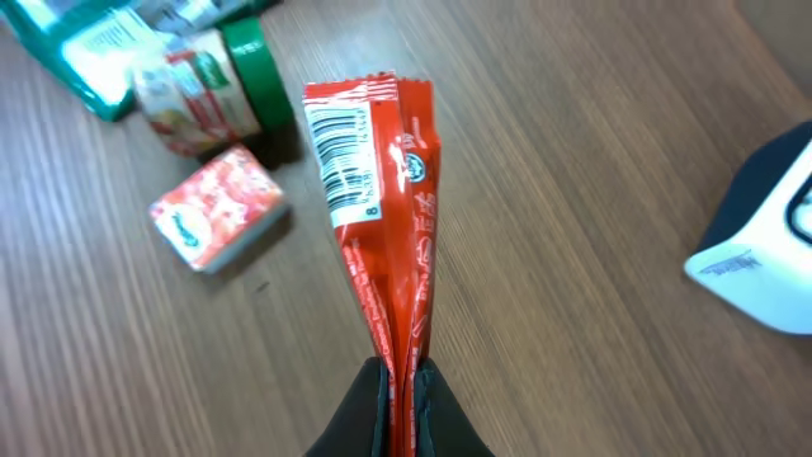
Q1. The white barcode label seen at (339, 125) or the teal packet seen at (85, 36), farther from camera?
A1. The teal packet.

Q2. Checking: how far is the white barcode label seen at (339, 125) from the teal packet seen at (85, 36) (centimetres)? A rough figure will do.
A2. 32 centimetres.

